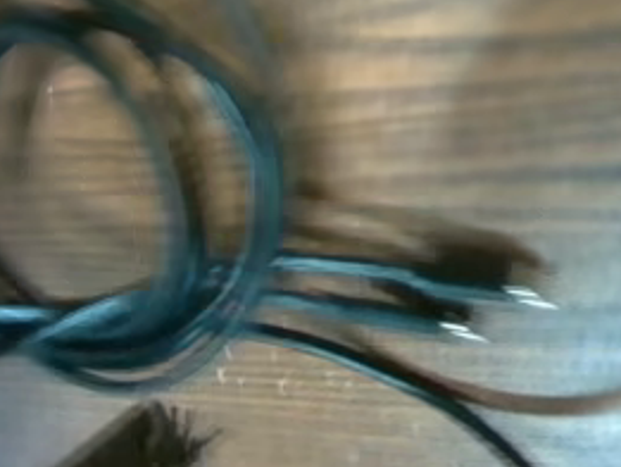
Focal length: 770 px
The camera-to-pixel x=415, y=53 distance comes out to 17 centimetres.
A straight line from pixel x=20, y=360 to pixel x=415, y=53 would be 18 centimetres long.
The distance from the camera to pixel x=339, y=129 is 19 centimetres.
